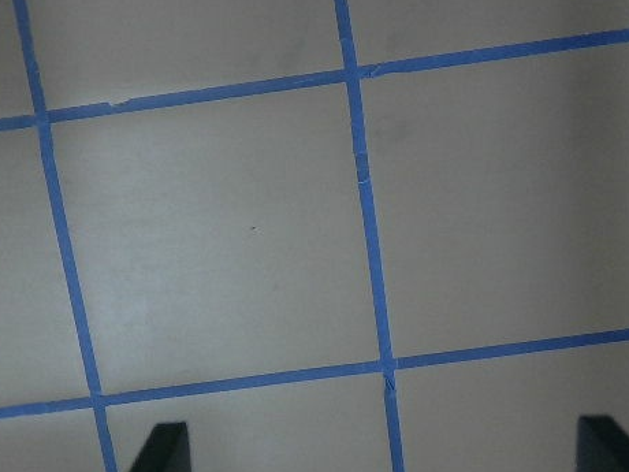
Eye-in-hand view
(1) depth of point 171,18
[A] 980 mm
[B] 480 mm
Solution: B
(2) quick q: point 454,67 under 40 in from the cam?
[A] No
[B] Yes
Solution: B
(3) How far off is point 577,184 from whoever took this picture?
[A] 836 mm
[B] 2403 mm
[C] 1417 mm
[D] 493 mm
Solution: D
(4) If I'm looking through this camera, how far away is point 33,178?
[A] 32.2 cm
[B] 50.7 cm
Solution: B
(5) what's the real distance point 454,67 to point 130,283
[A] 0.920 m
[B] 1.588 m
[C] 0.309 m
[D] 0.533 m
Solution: C
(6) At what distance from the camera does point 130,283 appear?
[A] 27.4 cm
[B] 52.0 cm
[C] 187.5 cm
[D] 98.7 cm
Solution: B
